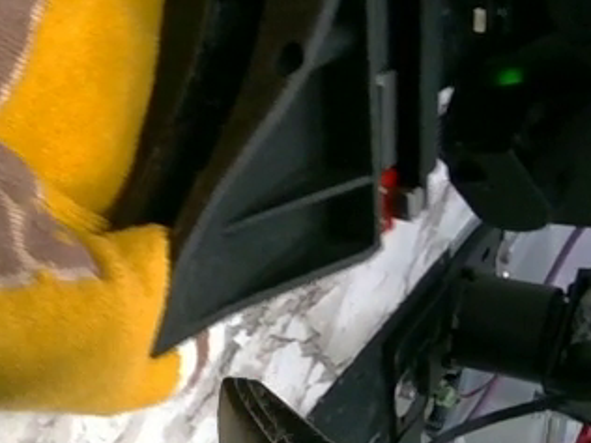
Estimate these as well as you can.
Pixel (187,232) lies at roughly 20 cm from the camera.
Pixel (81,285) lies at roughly 17 cm from the camera.
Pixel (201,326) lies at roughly 21 cm from the camera.
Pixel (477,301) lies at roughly 54 cm from the camera.
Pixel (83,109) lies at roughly 20 cm from the camera.
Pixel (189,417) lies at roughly 31 cm from the camera.
